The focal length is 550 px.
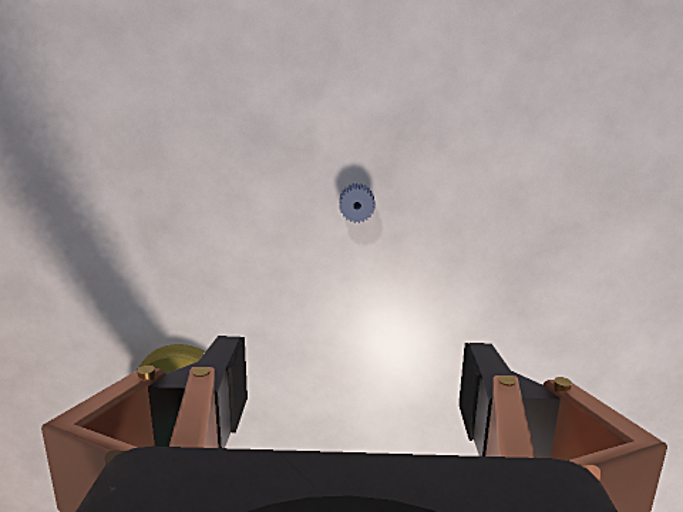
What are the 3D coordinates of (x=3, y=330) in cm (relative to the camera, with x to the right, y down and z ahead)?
(-31.6, 7.0, 51.5)

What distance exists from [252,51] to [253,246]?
0.16 m

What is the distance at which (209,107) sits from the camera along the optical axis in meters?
0.45

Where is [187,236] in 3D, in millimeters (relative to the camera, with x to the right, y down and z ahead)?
(-136, -17, 482)

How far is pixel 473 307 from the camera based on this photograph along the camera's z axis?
50.1cm

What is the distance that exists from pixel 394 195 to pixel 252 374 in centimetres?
22.0

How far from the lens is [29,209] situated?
476mm

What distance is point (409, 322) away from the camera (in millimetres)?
507

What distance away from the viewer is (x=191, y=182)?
1.531 feet

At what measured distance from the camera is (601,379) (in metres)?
0.52

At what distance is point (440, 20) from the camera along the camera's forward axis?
1.385 feet

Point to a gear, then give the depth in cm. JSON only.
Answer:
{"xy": [356, 208], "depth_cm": 45.4}

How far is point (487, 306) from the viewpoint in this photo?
0.50m

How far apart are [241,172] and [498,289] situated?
25.1cm

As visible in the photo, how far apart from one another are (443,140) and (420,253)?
0.331 feet
